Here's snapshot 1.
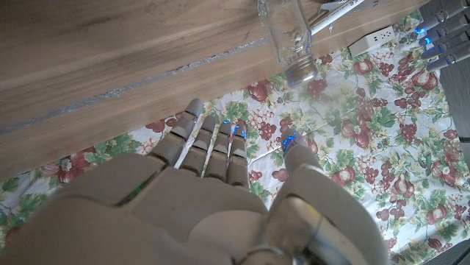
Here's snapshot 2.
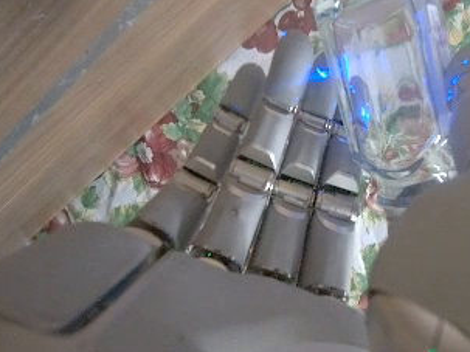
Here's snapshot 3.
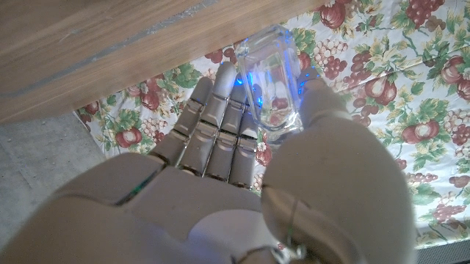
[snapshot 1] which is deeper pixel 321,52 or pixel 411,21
pixel 411,21
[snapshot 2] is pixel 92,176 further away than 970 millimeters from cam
No.
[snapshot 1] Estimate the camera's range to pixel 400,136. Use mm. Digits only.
645
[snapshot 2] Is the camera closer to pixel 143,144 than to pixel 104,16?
No.
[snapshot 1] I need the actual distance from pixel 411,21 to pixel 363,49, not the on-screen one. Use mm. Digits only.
238
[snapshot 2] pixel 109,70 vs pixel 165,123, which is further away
pixel 165,123
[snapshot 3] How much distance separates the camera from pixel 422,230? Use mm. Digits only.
570
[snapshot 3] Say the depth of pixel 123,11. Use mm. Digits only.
181
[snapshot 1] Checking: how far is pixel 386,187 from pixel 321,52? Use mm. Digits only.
518
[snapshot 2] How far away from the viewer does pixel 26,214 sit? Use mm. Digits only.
539
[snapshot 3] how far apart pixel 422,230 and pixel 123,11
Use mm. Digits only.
959
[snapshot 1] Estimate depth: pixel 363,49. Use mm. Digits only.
624
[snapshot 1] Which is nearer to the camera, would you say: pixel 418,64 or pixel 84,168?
pixel 84,168
